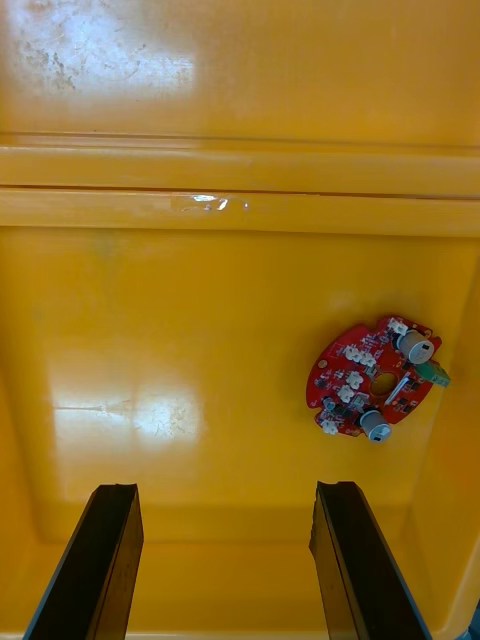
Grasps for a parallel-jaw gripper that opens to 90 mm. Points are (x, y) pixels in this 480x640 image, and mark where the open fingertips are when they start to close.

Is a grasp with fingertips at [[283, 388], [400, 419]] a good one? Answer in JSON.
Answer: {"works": true}

